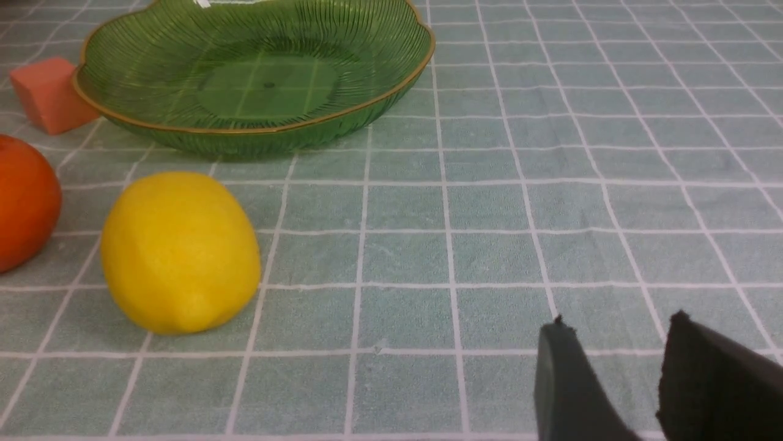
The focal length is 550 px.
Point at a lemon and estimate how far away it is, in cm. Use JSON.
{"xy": [180, 253], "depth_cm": 23.4}
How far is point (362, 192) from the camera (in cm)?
34.0
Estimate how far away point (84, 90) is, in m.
0.358
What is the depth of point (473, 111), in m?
0.409
